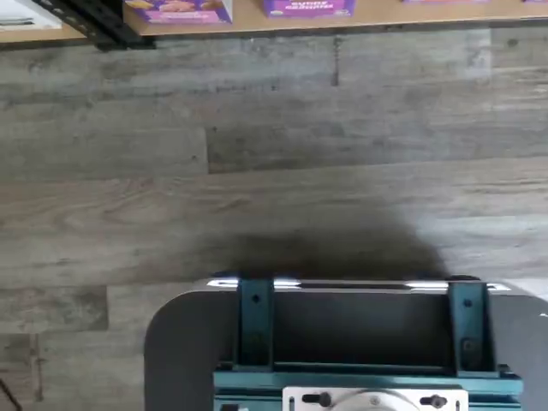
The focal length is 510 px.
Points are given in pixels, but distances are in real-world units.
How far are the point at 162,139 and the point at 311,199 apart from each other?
0.29 m

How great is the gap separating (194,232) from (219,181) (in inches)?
4.04

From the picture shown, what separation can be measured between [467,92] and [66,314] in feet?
2.70

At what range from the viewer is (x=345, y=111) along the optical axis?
0.91m

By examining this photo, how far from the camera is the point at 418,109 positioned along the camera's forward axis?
35.61 inches

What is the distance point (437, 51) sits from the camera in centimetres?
89.9

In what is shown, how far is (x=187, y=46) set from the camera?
0.93 metres

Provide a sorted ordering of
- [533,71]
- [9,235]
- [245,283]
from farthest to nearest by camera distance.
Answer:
[9,235] → [533,71] → [245,283]

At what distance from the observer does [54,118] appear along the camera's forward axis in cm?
94.5

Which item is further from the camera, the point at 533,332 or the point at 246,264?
the point at 246,264

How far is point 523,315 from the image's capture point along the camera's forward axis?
0.59m

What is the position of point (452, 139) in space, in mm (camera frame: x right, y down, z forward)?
(298, -132, 903)

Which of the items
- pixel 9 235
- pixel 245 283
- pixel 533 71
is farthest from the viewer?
pixel 9 235

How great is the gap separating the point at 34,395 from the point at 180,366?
521mm

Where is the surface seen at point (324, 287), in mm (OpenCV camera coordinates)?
(54, 90, 642)

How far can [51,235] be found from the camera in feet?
3.13

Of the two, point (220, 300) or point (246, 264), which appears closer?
point (220, 300)

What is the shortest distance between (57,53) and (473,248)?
2.692 ft

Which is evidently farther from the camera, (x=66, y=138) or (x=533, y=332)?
(x=66, y=138)

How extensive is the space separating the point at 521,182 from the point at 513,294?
367 millimetres

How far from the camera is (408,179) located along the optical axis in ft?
2.98

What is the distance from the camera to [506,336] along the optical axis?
1.956 ft

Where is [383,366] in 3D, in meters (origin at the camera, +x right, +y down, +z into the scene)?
(0.111, 0.165, 0.567)
